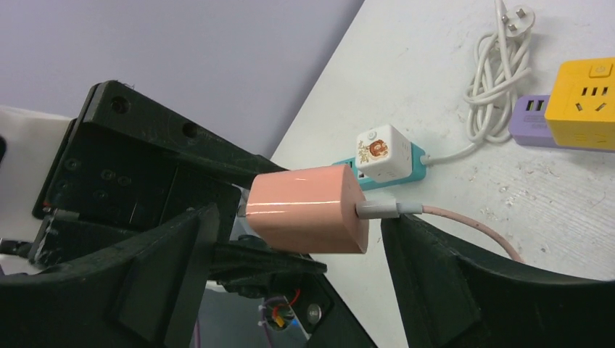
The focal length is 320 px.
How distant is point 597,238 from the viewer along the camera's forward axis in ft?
0.970

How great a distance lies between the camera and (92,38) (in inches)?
19.81

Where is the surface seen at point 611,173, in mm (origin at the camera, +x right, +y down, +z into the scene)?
(298, 0, 303)

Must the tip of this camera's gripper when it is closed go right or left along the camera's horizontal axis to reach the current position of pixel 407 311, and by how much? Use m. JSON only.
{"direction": "right", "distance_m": 0.041}

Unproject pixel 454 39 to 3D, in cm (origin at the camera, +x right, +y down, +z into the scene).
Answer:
(23.0, -20.7, 48.2)

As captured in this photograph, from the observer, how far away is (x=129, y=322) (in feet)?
0.251

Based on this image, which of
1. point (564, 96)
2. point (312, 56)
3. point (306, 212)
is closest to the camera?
point (306, 212)

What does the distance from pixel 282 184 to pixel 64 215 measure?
0.312ft

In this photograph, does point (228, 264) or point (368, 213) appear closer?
point (368, 213)

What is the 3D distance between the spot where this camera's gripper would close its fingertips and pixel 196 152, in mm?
58

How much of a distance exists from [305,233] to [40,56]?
58.3 centimetres

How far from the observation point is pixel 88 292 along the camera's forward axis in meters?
0.062

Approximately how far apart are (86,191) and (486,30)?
51.7 centimetres

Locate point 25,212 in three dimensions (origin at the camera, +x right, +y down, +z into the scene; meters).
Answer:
(-0.123, 0.017, 0.136)

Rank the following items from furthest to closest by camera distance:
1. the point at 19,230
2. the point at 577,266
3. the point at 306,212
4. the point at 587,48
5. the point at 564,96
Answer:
the point at 587,48 → the point at 577,266 → the point at 564,96 → the point at 19,230 → the point at 306,212

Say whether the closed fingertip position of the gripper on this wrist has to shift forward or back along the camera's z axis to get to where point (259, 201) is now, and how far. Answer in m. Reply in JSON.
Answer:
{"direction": "back", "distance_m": 0.022}

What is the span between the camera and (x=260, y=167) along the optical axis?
0.514ft

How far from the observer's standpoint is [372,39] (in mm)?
621

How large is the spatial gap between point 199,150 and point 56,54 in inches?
20.13

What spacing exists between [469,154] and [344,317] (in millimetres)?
291

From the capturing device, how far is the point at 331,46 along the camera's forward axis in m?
0.715

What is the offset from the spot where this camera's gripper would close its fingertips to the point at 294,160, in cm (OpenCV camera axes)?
(-2.1, -4.6, 53.3)

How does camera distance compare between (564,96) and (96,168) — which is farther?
(564,96)

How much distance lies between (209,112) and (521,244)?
572 mm

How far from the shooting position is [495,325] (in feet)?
0.209

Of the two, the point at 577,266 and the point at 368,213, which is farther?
the point at 577,266

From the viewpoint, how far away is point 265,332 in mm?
579
